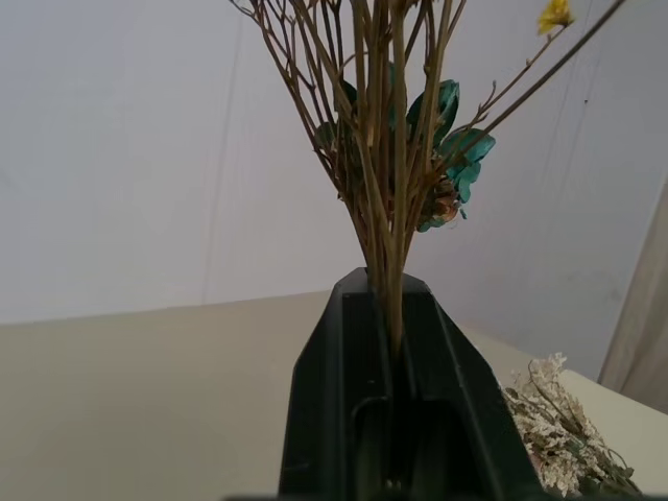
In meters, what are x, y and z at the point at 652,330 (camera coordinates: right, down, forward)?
(0.940, 0.235, 1.190)

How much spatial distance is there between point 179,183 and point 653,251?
1296mm

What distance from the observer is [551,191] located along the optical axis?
1.00 meters

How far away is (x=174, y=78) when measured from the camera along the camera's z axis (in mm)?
485

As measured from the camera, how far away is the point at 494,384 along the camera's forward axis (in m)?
0.07

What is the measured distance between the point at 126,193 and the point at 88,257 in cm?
8.7

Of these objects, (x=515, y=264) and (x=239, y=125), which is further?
(x=515, y=264)

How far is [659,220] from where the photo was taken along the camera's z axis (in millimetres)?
1162

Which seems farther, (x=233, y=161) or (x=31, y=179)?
(x=233, y=161)

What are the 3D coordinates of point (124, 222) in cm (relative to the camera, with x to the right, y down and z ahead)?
(-25.3, -3.4, 49.5)

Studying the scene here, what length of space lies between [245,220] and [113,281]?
19.8 cm

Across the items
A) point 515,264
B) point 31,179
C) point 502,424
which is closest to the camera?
point 502,424

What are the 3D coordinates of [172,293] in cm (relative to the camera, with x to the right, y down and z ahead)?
(-22.3, 6.0, 56.9)

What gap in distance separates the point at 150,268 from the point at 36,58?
0.26 m

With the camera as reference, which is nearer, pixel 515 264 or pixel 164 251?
pixel 164 251

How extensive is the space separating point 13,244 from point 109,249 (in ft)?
0.31

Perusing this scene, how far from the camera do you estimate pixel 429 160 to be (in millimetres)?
80

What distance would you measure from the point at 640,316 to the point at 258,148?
123.8cm

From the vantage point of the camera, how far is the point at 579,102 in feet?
3.16

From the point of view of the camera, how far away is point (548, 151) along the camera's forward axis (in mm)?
963

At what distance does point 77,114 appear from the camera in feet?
1.41

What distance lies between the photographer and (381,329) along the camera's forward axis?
67 millimetres

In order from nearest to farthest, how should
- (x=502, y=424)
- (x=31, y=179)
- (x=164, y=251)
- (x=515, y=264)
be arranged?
(x=502, y=424)
(x=31, y=179)
(x=164, y=251)
(x=515, y=264)
